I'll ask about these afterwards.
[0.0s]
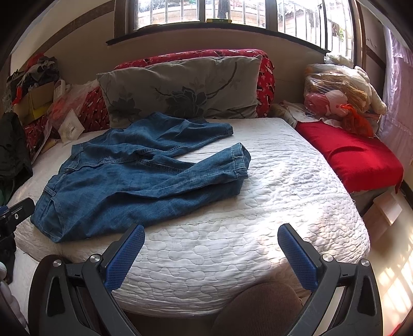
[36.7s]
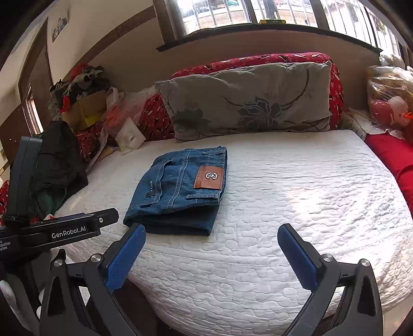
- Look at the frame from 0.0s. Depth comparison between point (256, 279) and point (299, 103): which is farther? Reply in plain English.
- Comparing how far point (256, 279) and point (299, 103) are from the camera, the farther is point (299, 103).
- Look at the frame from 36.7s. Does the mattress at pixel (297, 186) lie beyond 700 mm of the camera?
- No
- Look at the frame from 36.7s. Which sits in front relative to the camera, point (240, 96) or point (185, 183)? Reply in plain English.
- Of the two, point (240, 96) and point (185, 183), the one nearest the camera is point (185, 183).
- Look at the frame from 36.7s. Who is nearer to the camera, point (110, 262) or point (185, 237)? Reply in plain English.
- For point (110, 262) versus point (185, 237), closer to the camera is point (110, 262).
